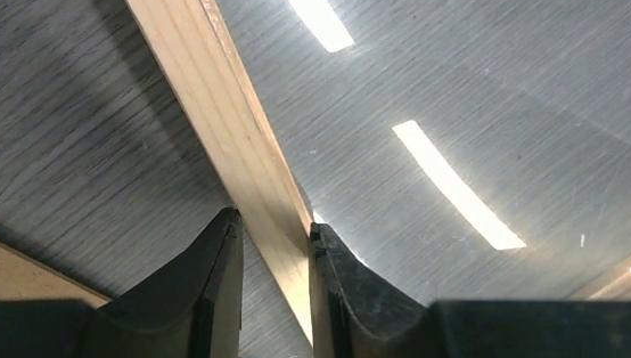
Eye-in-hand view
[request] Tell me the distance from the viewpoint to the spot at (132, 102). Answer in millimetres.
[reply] around 131 millimetres
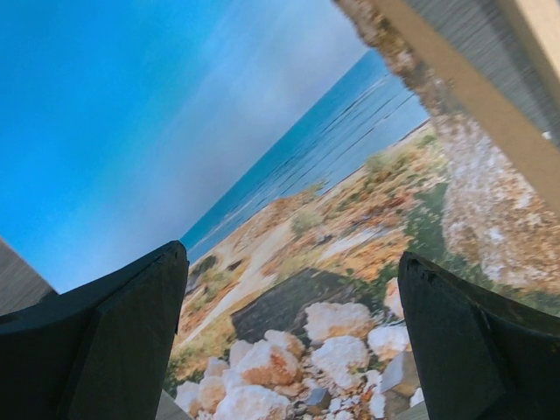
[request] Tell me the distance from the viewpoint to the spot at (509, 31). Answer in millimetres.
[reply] around 195 millimetres
